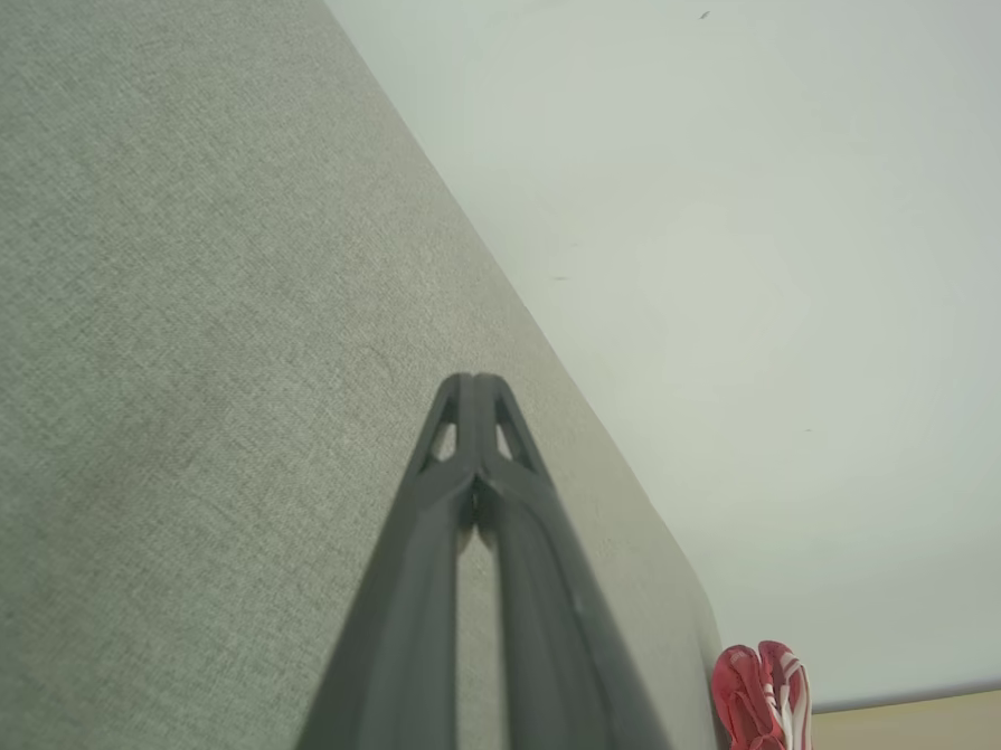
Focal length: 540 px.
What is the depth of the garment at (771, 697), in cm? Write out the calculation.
True size ≈ 8.4 cm
Edges: (714, 699), (809, 696)
Apparent size = √((809 - 714)² + (699 - 696)²) = 95 px
Depth = focal length × true size / apparent size = 540 × 8.4 / 95 = 47.7 cm
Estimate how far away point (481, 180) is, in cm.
59.8
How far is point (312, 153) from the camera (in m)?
0.301
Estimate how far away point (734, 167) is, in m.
0.560
